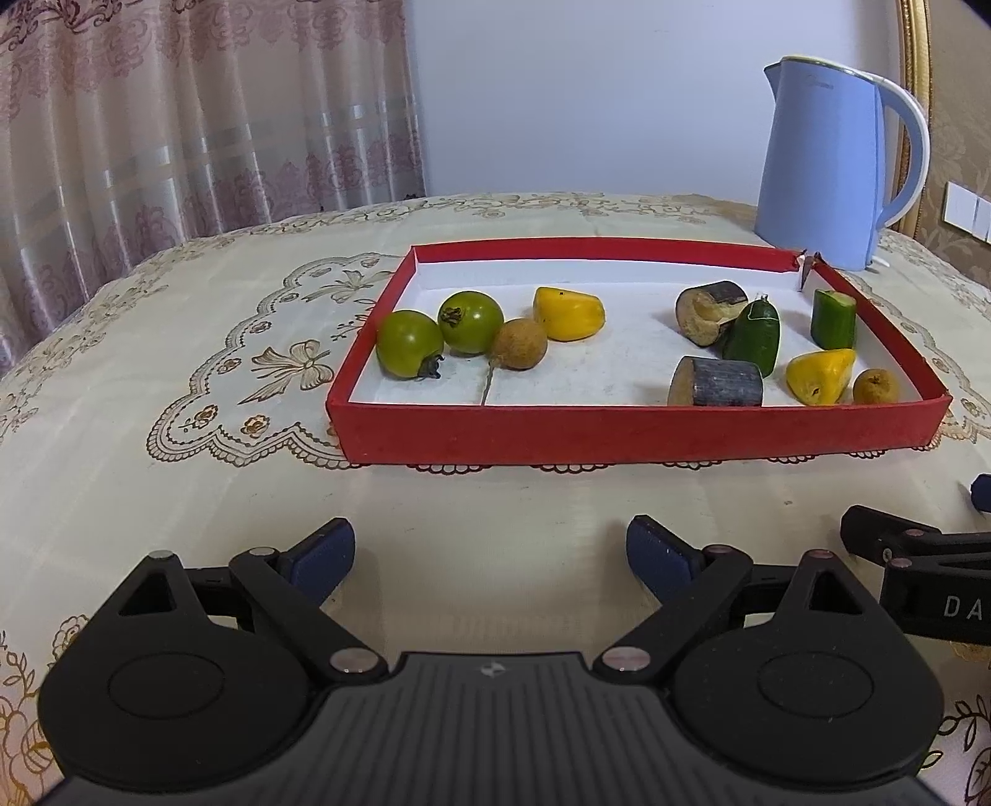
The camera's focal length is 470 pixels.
The blue kettle is the target. Which way does the yellow wedge-shaped fruit at pixel <569, 314> have to move in the image to reach it, right or left?
=> right
To bring the small brown fruit at pixel <521, 340> to the cream embroidered cloth at pixel <170, 418>, is the motion to the right or to the left in the image?
=> left
Starting at the yellow wedge-shaped fruit at pixel <569, 314> in the picture, would you move down or up to reach the blue kettle?
=> up
Against the blue kettle as a reference, what is the depth of the small brown fruit at pixel <521, 340> relative to the camera? Answer farther or closer.
=> closer
Is the small brown fruit at pixel <521, 340> less than 10 mm in width? Reply YES or NO.
=> NO
Assess: is the yellow wedge-shaped fruit at pixel <569, 314> narrow enough for a finger spread of 10 mm? Reply YES or NO.
=> NO
Moving the blue kettle toward the cream embroidered cloth at pixel <170, 418>: up or down, as seen in the picture?
=> down
